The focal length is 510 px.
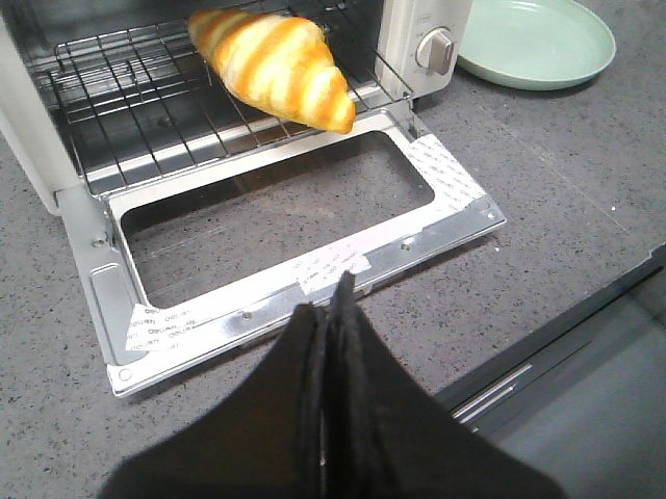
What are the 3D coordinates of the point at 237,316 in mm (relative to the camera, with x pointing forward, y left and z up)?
(318, 60, -56)

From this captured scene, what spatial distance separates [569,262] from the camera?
398mm

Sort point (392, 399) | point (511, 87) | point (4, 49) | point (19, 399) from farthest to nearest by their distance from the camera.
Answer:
point (511, 87)
point (19, 399)
point (4, 49)
point (392, 399)

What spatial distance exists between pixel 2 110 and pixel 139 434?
0.206 m

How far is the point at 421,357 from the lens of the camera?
344mm

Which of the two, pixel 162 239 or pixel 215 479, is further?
pixel 162 239

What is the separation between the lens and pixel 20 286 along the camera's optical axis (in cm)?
36.4

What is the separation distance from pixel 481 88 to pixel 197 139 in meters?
0.300

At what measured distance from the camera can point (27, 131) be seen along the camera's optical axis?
12.50 inches

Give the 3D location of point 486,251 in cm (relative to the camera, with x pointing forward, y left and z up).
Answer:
(40.2, -12.0, -1.9)

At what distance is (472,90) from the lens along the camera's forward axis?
0.530 metres

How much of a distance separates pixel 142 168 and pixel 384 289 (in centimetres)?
20.2

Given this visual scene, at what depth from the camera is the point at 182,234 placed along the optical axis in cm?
39.8

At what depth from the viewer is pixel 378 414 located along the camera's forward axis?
0.236ft

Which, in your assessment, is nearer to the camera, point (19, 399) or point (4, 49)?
point (4, 49)

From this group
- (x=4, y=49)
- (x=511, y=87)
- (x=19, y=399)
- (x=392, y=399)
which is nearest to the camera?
(x=392, y=399)

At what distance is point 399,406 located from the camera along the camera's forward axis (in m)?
0.075

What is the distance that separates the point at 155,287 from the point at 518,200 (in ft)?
0.989

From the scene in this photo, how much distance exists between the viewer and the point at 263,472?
5.6 centimetres

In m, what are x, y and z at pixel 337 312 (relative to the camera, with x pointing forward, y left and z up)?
(0.117, -0.001, -0.020)

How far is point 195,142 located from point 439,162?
0.635ft

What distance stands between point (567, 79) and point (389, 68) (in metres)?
0.195

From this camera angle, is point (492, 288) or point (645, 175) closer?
point (492, 288)
